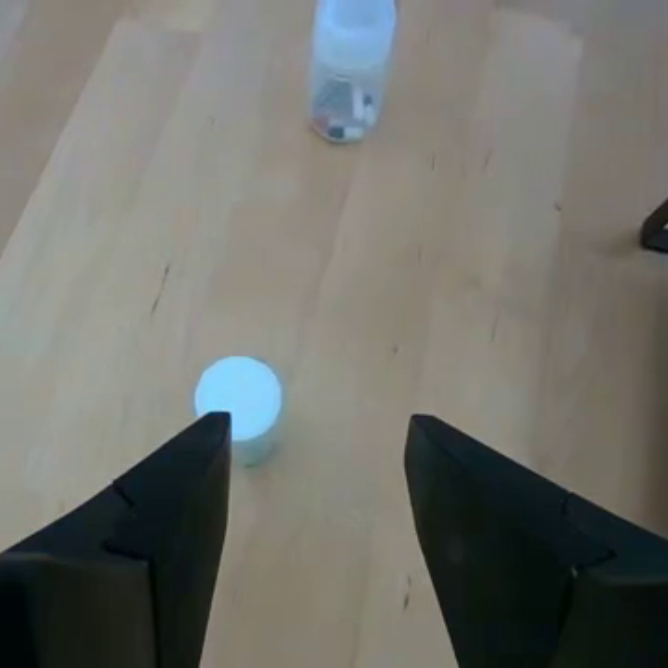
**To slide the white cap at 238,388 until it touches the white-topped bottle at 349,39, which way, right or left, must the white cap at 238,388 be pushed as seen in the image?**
right

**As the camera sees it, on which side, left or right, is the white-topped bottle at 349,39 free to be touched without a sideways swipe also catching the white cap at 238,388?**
right

